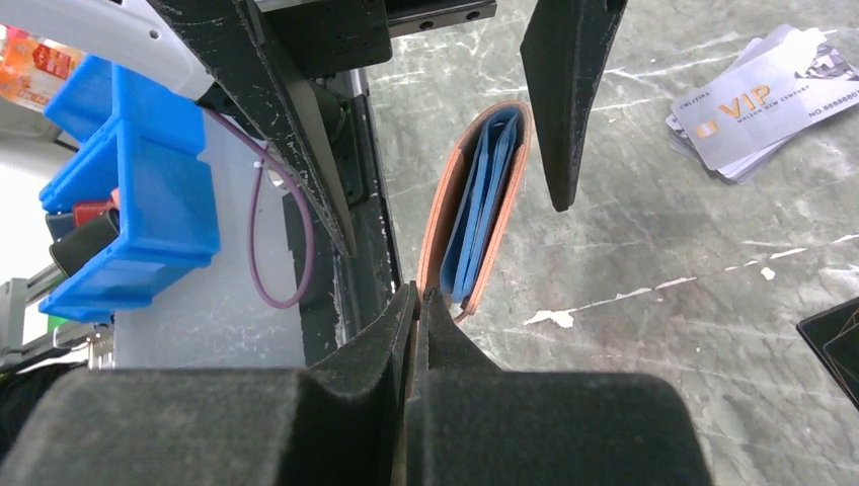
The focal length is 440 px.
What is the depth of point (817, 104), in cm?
25.2
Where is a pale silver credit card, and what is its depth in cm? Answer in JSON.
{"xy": [788, 88], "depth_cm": 26.0}
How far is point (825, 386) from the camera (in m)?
0.239
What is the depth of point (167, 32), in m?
0.302
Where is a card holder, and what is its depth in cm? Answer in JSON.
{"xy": [484, 169], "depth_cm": 14.5}
